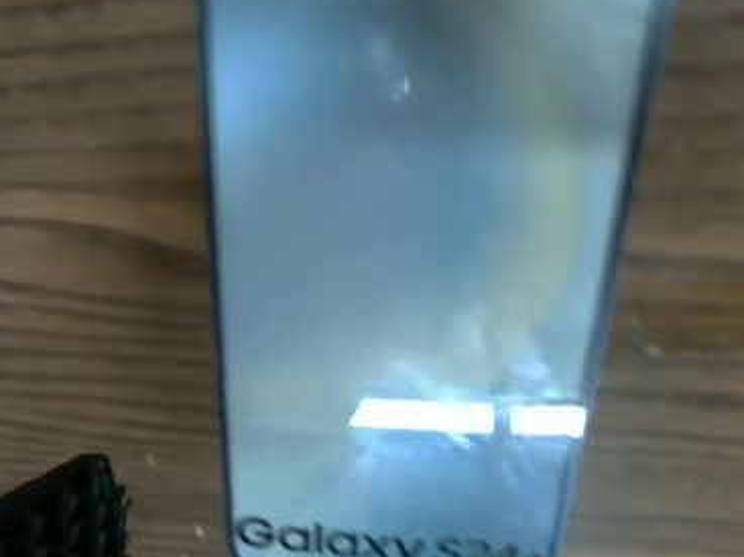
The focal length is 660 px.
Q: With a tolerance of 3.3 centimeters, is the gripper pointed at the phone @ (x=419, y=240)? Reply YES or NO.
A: YES
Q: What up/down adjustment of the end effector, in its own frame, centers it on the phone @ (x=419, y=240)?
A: 2.3 centimeters up
